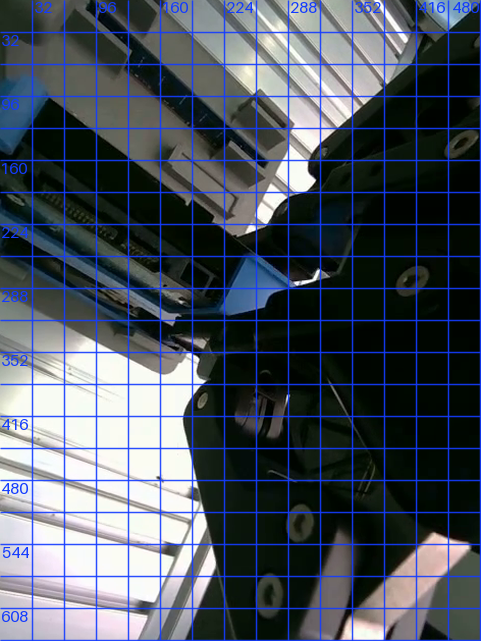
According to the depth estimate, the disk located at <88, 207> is 4 inches from the camera.
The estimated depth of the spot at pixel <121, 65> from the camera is 10 inches.
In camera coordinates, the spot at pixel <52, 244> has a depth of 5 inches.
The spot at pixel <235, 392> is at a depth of 4 inches.
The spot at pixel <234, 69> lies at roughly 12 inches from the camera.
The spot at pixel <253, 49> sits 12 inches from the camera.
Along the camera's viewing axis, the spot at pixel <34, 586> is 9 inches out.
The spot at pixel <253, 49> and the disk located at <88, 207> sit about 11 inches from each other.
